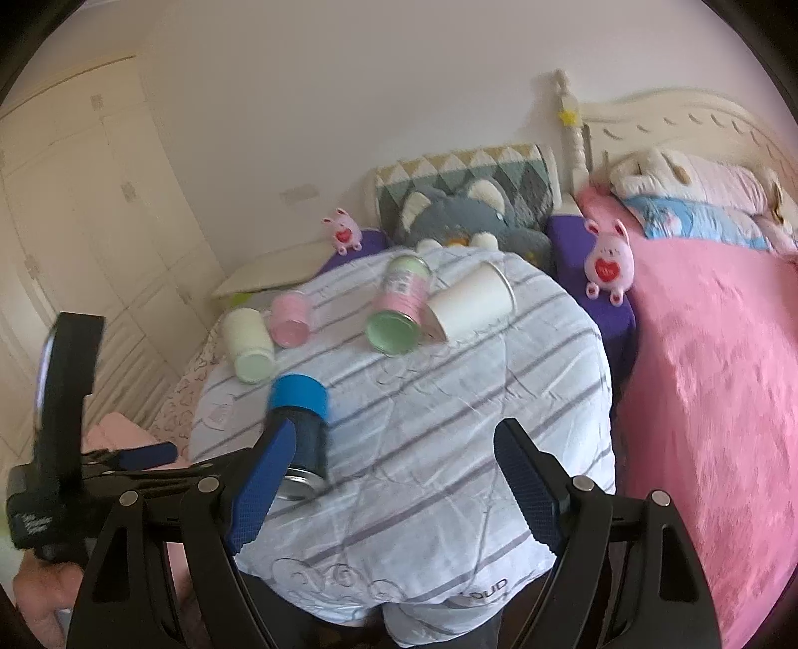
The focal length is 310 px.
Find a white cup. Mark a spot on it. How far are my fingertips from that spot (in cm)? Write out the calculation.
Where the fingertips would meet: at (396, 427), depth ≈ 12.9 cm
White cup: at (461, 309), depth ≈ 32.9 cm
Ahead = object depth - fingertip depth = 32.9 - 12.9 = 20.0 cm
Right of the fingertips ≈ 7.3 cm
Down from the fingertips ≈ -7.2 cm
Straight-line distance = √(ahead² + right² + down²) = √(20.0² + 7.3² + (-7.2)²) = 22.5 cm
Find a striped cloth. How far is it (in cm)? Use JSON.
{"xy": [417, 532], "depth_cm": 20.1}
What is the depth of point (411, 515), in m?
0.214
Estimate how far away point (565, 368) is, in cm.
27.4
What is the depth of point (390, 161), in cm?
118.5
